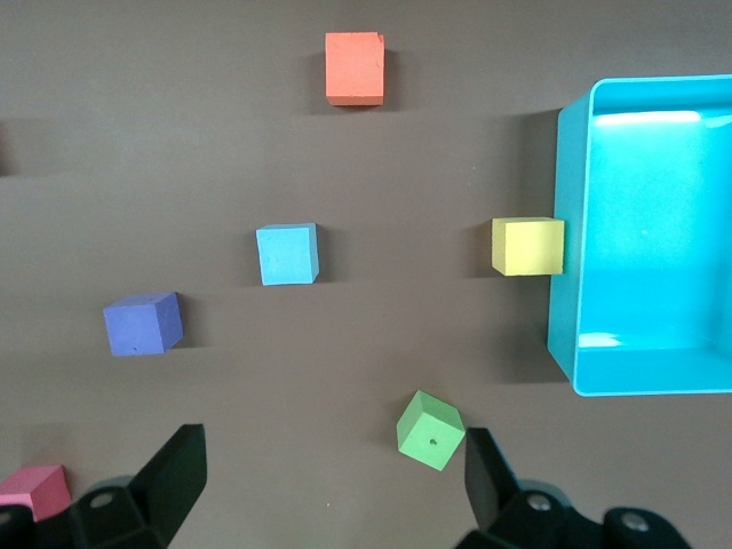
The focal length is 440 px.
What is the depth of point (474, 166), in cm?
52.1
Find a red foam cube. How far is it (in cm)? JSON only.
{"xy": [39, 488], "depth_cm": 56.4}
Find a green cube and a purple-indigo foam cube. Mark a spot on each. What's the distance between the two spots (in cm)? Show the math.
Green cube: pixel (430, 431), depth ≈ 52.7 cm
Purple-indigo foam cube: pixel (143, 323), depth ≈ 50.3 cm
Offset across the image ≈ 35.6 cm
Depth offset = 52.7 - 50.3 = 2.4 cm
Distance = √(offset across the image² + depth offset²) = √(35.6² + 2.4²) = 35.7 cm
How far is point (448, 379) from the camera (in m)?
0.577
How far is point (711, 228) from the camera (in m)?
0.528
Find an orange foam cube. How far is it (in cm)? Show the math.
Location: (355, 54)
Edge pixels: (326, 69), (383, 69)
Size in pixels = 383 - 326 = 57 px
True size ≈ 5.8 cm
Depth = focal length × true size / size in pixels = 440 × 5.8 / 57 = 44.8 cm
